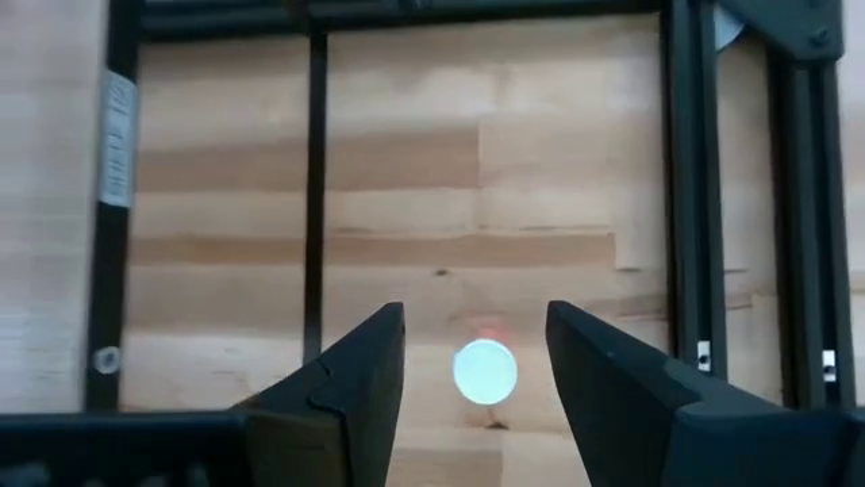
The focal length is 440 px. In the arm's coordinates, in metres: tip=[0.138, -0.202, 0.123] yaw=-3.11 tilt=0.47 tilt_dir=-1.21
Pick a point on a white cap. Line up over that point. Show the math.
White cap: at (484, 363)
Where the gripper would land: (500, 298)
Gap right in the picture ≈ -0.006 m
Gap up in the picture ≈ -0.026 m
Picture right, in the arm's axes = (cos(yaw), sin(yaw)) = (cos(-3.11), sin(-3.11)) = (-1.000, -0.032)
Picture up, in the arm's axes = (-sin(yaw), cos(yaw)) = (0.032, -1.000)
Move = gap right × picture right + gap up × picture up = -0.006 × (-1.000, -0.032) + (-0.026) × (0.032, -1.000) = (0.005, 0.026) m
Target = tip + move = (0.138, -0.202) + (0.005, 0.026) = (0.143, -0.176) m
Distance to move = √(0.005² + 0.026²) = 0.026 m
Lined up before the move (within 0.02 m)? 0.026 ≥ 0.02, so no
